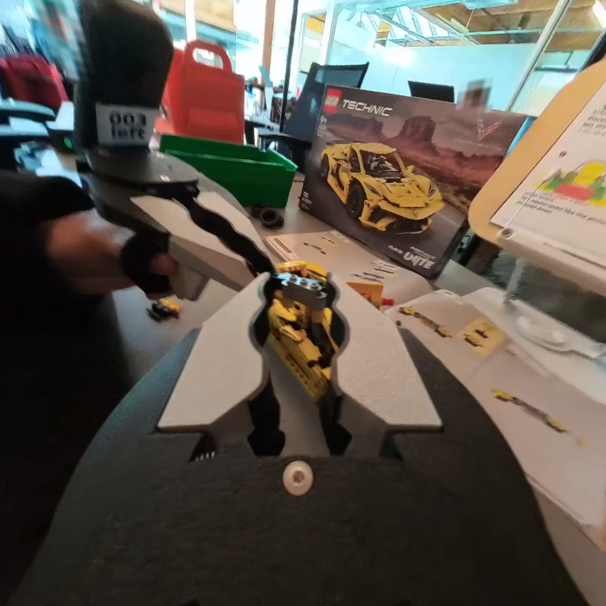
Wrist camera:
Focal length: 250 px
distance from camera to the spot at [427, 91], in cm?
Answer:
152.6 cm
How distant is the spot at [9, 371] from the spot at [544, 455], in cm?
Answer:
45.6 cm
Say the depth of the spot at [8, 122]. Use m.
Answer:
0.968 m
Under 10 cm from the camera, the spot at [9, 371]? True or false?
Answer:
False
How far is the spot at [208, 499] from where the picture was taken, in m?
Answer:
0.047 m
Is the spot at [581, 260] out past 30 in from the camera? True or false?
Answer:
False
